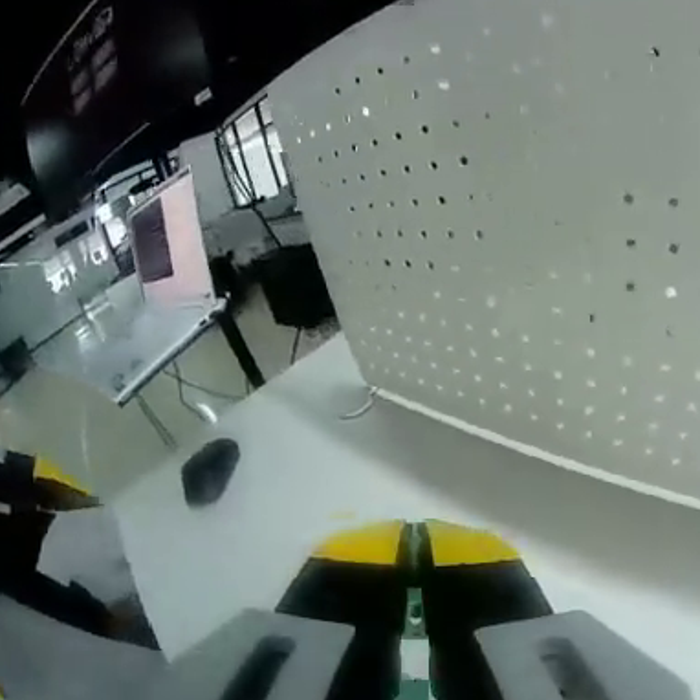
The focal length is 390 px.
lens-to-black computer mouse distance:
0.385 metres
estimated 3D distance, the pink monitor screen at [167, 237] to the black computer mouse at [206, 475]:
0.474 metres
